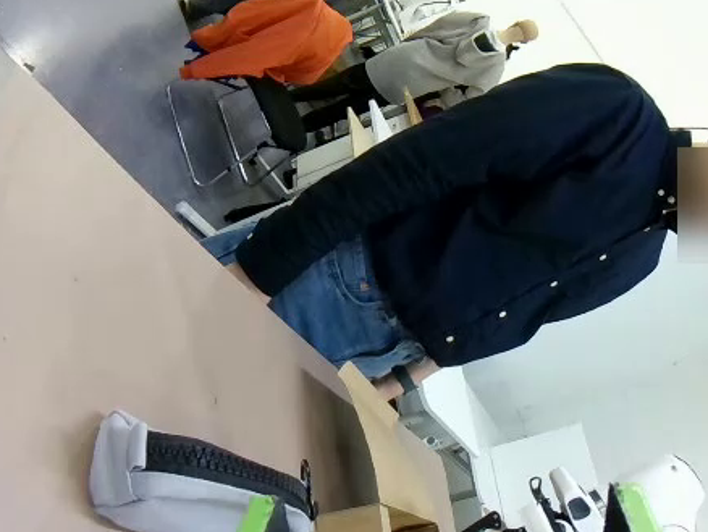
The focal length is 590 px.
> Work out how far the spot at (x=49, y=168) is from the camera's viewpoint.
around 43.1 centimetres
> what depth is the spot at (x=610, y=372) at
around 327.4 centimetres
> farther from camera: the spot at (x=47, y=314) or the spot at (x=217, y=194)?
the spot at (x=217, y=194)
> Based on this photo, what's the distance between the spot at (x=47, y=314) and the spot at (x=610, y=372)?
around 344.4 centimetres
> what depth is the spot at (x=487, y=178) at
around 80.1 centimetres
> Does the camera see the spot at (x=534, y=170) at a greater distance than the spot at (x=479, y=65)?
no
